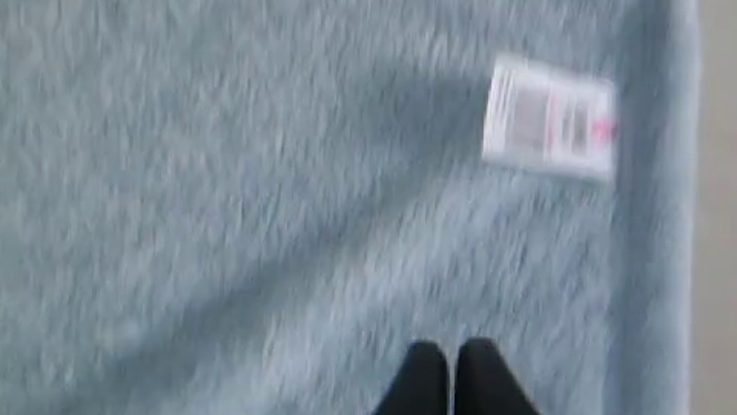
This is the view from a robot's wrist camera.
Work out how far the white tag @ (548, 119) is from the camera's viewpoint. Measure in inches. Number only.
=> 9.1
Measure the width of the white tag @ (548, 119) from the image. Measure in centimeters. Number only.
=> 4.0
